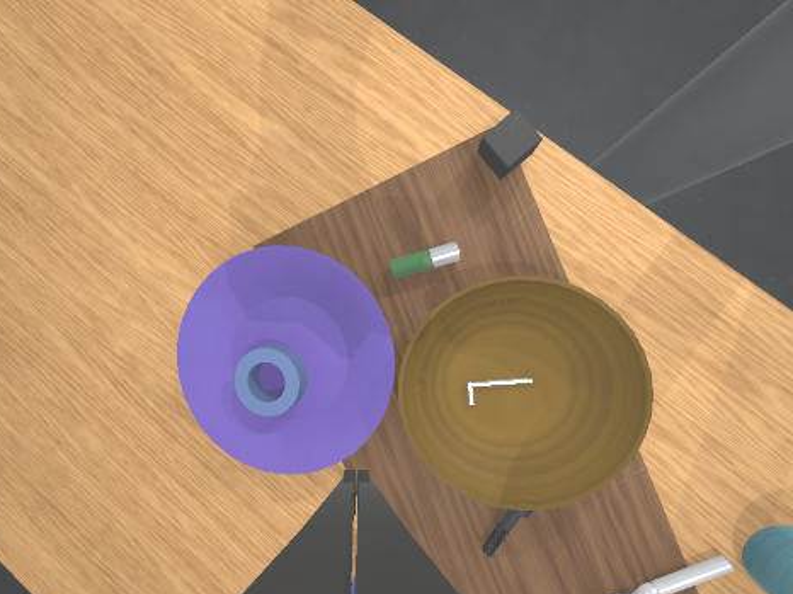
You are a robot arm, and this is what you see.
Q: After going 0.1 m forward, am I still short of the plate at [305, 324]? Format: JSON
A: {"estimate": true}
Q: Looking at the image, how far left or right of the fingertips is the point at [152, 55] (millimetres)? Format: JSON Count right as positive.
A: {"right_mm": -178}
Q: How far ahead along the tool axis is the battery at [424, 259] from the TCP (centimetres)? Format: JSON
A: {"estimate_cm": 10.9}
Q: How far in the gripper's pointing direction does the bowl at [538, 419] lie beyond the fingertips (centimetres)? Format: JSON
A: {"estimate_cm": 11.4}
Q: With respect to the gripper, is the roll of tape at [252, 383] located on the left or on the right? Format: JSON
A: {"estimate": "left"}
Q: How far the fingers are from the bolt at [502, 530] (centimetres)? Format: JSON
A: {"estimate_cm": 17.9}
